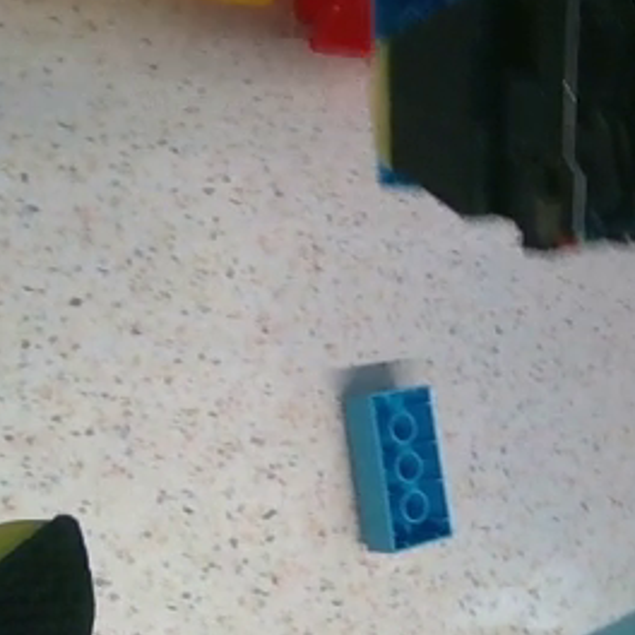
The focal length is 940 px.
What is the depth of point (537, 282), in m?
0.485
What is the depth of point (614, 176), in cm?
21.5
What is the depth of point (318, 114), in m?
0.423
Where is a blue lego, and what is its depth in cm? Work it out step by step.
Position in the image: (393, 429)
Opposite edges: (386, 392), (409, 547)
Size in pixels = sqrt((409 - 386)^2 + (547 - 392)^2) = 157 px
Actual size: about 6.4 cm
Depth = focal length * actual size / size in pixels = 940 * 6.4 / 157 = 38.3 cm
